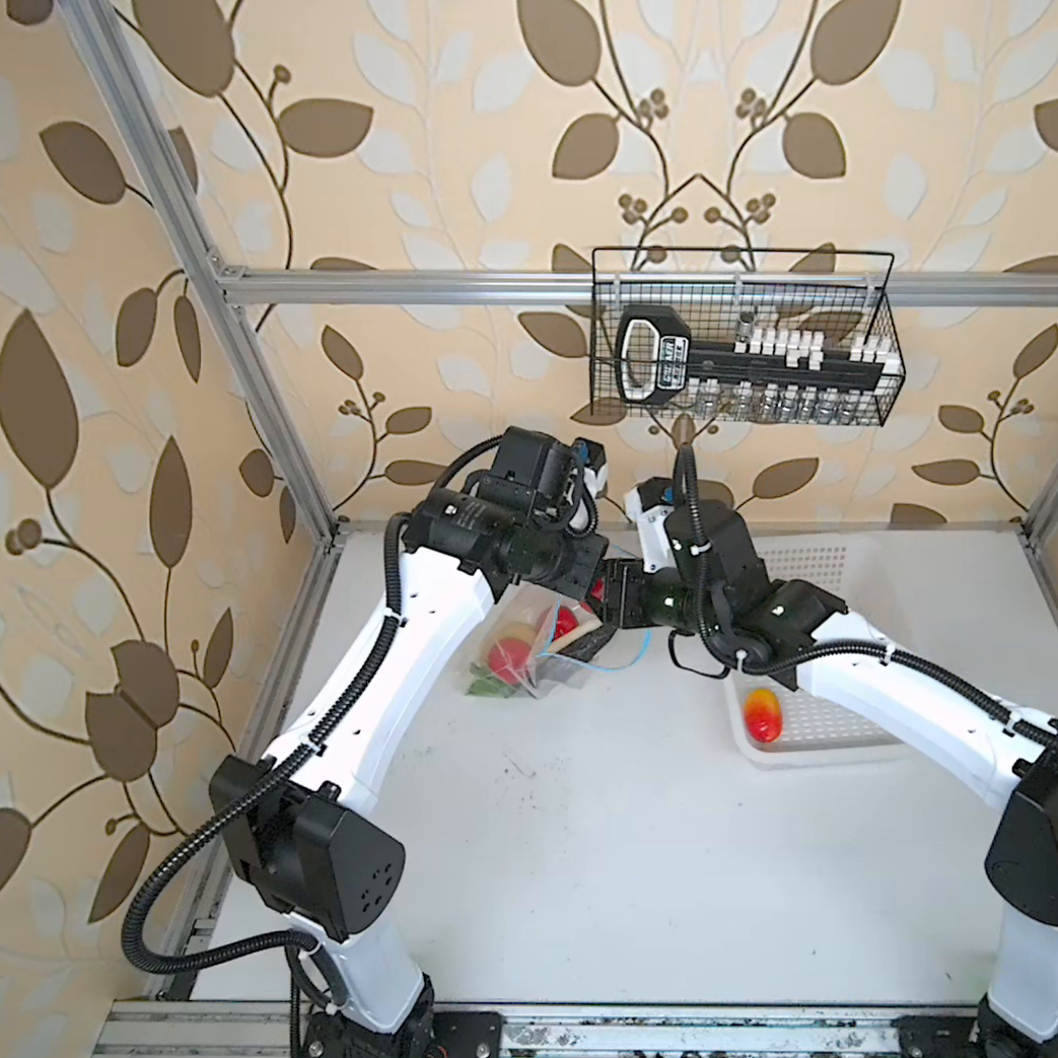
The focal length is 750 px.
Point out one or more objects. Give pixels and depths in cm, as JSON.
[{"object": "black tool in basket", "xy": [765, 375], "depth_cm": 84.4}]
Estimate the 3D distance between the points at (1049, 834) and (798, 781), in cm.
48.8
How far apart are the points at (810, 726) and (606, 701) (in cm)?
27.7
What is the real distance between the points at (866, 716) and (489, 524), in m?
0.311
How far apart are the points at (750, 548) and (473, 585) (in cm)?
24.0
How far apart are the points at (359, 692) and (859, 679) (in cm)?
35.3
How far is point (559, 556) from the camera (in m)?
0.665
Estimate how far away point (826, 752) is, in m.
0.869
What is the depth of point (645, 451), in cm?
114.2
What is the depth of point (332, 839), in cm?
42.7
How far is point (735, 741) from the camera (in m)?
0.868
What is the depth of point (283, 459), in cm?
113.8
